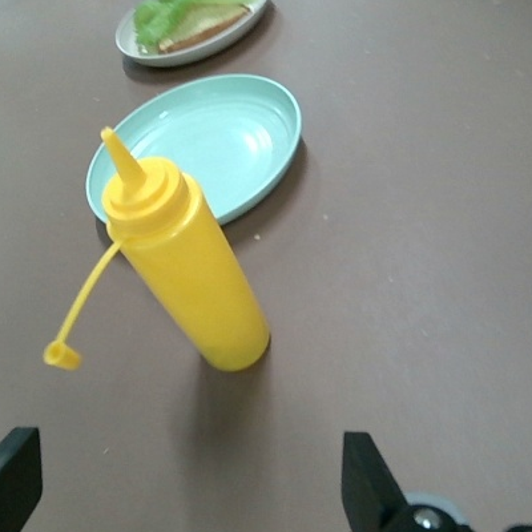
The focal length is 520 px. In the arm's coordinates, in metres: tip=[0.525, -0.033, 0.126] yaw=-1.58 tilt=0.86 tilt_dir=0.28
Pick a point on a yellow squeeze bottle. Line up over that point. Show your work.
Yellow squeeze bottle: pixel (164, 226)
Spot straight below the gripper: (290, 528)
Offset right in the image ≈ -0.016 m
Offset up in the image ≈ 0.093 m
Image right, in the arm's axes = (cos(yaw), sin(yaw)) = (cos(-1.58), sin(-1.58)) = (-0.009, -1.000)
Image up, in the arm's axes = (-sin(yaw), cos(yaw)) = (1.000, -0.009)
Move = offset right × image right + offset up × image up = -0.016 × (-0.009, -1.000) + 0.093 × (1.000, -0.009) = (0.093, 0.015) m
Target = tip + move = (0.525, -0.033) + (0.093, 0.015) = (0.618, -0.018) m
Distance to move = √(0.093² + 0.015²) = 0.094 m
Lined up already (within 0.02 m)? 0.094 ≥ 0.02, so no
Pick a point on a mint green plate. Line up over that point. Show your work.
Mint green plate: pixel (229, 129)
Spot straight below the gripper: (290, 528)
Offset right in the image ≈ -0.026 m
Offset up in the image ≈ 0.335 m
Image right, in the arm's axes = (cos(yaw), sin(yaw)) = (cos(-1.58), sin(-1.58)) = (-0.009, -1.000)
Image up, in the arm's axes = (-sin(yaw), cos(yaw)) = (1.000, -0.009)
Move = offset right × image right + offset up × image up = -0.026 × (-0.009, -1.000) + 0.335 × (1.000, -0.009) = (0.335, 0.023) m
Target = tip + move = (0.525, -0.033) + (0.335, 0.023) = (0.860, -0.010) m
Distance to move = √(0.335² + 0.023²) = 0.336 m
Lined up already (within 0.02 m)? 0.336 ≥ 0.02, so no
